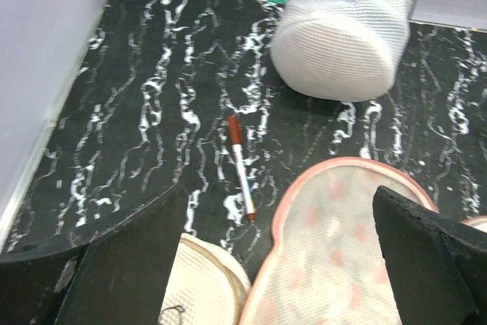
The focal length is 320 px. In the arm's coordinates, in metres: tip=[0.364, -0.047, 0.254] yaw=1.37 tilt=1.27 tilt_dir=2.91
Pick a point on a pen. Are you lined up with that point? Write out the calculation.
Pen: pixel (233, 124)
Where the gripper would land if lowered straight down: (264, 248)
Offset right in the image ≈ -0.045 m
Offset up in the image ≈ 0.157 m
Image right, in the arm's axes = (cos(yaw), sin(yaw)) = (cos(1.37), sin(1.37)) = (0.199, 0.980)
Image up, in the arm's axes = (-sin(yaw), cos(yaw)) = (-0.980, 0.199)
Move = offset right * image right + offset up * image up = -0.045 * (0.199, 0.980) + 0.157 * (-0.980, 0.199) = (-0.163, -0.013) m
Goal = tip + move = (0.364, -0.047) + (-0.163, -0.013) = (0.201, -0.060) m
Distance to move = sqrt((-0.163)^2 + (-0.013)^2) = 0.164 m
Lined up (within 0.02 m)? 0.164 >= 0.02, so no
